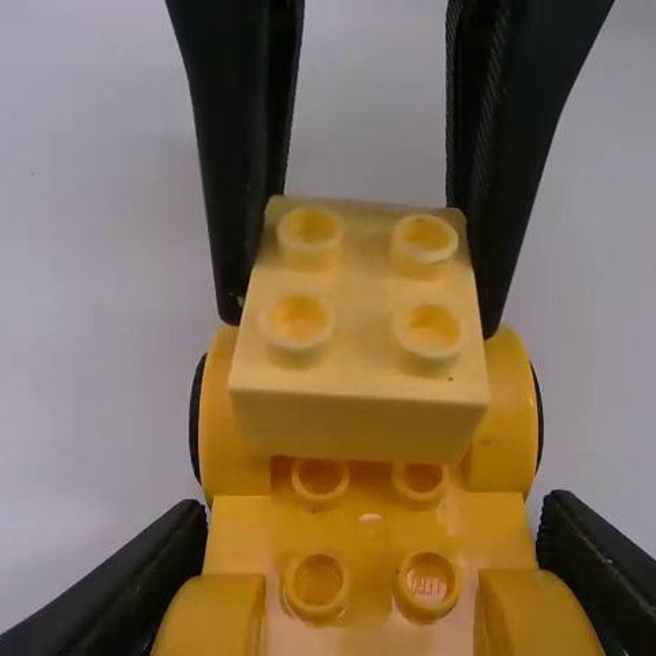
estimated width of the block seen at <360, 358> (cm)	3.2
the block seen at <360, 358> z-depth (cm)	7.0
